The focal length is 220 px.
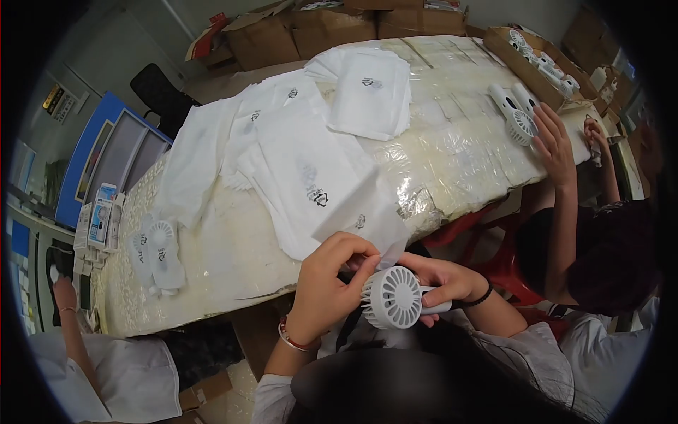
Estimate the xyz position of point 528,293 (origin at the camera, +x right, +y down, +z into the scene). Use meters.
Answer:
(0.648, 0.242, 0.489)

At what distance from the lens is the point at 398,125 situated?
295mm

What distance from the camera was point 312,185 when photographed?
1.001 feet

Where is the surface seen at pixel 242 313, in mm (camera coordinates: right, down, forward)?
(-334, 318, 659)

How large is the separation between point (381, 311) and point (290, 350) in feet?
0.53

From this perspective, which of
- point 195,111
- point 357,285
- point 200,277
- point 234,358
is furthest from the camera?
point 234,358

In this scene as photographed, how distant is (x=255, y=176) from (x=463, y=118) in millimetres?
358

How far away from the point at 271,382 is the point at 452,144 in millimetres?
466

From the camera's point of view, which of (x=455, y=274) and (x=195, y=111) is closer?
(x=455, y=274)

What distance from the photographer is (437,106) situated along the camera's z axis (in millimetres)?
303

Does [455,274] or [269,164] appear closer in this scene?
[455,274]

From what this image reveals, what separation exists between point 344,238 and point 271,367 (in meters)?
0.24

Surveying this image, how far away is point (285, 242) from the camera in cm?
30.2

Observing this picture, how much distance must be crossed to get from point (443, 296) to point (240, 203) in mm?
322

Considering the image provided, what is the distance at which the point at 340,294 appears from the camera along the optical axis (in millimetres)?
212

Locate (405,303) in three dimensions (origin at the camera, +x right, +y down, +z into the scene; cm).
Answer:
(6.4, 7.8, 19.1)

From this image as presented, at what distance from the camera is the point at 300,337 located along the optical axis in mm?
224

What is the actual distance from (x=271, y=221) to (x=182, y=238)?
8.17 inches

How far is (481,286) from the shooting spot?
0.24 meters

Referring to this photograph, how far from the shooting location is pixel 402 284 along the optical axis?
19.9 cm

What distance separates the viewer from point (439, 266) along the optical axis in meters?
0.24

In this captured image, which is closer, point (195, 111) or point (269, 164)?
point (269, 164)

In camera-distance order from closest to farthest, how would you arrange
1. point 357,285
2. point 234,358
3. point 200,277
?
point 357,285 → point 200,277 → point 234,358
